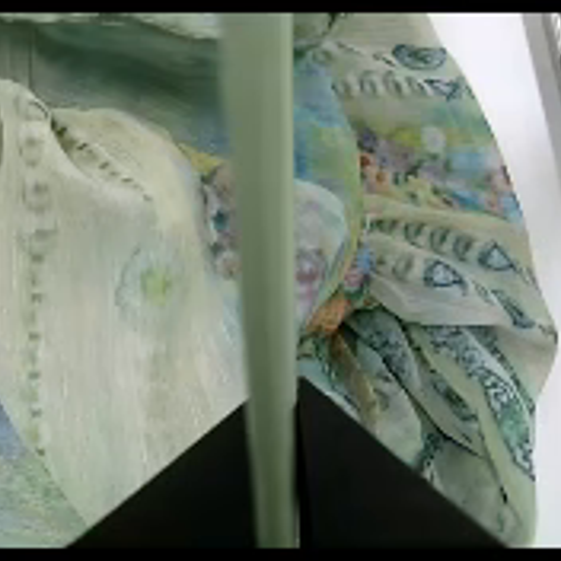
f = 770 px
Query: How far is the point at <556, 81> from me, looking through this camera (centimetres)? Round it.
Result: 35 centimetres
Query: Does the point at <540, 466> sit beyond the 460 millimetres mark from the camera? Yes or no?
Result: no
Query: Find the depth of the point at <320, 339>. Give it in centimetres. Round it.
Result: 26 centimetres
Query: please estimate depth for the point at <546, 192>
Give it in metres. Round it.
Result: 0.33 metres
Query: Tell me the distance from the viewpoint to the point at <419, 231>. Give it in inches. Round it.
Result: 11 inches
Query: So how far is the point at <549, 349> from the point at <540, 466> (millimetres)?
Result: 49 millimetres
